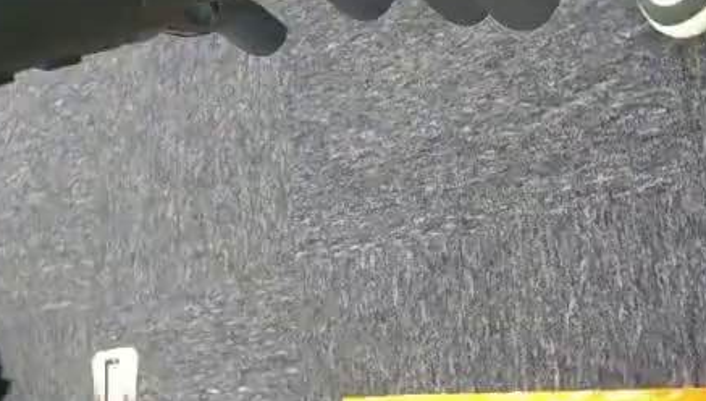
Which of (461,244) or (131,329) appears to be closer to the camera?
(461,244)

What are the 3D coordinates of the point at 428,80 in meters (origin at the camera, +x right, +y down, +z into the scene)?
(0.086, -0.134, 0.792)

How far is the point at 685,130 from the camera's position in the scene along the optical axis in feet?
1.95

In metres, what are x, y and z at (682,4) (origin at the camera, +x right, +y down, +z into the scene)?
(0.262, -0.156, 0.556)

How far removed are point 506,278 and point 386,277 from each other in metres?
0.15

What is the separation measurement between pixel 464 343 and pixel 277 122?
0.41 meters

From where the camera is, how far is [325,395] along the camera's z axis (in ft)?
2.68

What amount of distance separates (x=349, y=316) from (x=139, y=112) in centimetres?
58.0

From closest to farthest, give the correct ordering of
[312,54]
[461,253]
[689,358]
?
1. [689,358]
2. [461,253]
3. [312,54]

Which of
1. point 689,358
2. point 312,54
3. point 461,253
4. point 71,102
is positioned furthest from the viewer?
point 71,102

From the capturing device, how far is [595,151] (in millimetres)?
646

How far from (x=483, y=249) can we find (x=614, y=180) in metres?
0.15

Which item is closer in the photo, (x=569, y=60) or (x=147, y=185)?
(x=569, y=60)

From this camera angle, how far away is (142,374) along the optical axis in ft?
3.54

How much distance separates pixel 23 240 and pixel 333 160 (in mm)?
841

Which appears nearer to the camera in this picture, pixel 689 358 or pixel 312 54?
pixel 689 358

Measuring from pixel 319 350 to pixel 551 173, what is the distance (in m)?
0.35

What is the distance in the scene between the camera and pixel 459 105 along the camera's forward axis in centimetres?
75.9

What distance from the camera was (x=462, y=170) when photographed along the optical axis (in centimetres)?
74.1

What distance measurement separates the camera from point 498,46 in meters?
0.74

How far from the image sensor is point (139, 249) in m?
1.13

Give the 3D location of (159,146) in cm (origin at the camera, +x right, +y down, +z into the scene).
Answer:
(-30.5, -8.4, 113.0)

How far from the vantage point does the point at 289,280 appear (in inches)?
34.87
